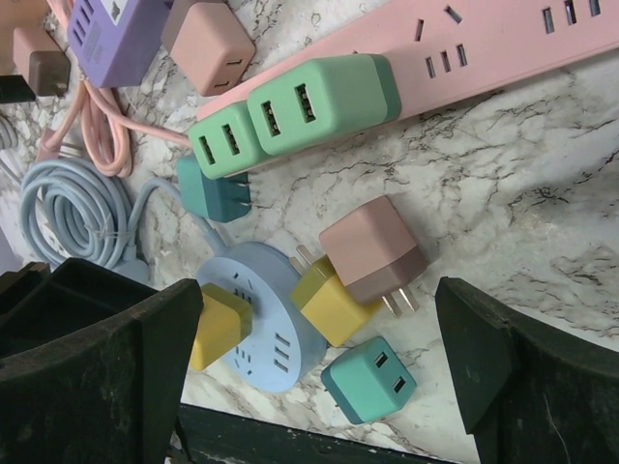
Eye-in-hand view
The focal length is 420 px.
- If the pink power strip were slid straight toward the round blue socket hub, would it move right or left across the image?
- Left
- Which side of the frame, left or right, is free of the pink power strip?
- Left
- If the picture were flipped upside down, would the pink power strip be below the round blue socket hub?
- Yes
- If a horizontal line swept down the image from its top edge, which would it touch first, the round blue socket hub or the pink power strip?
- The pink power strip
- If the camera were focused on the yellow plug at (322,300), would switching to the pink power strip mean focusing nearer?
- Yes
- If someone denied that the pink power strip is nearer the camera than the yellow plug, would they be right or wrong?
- Wrong
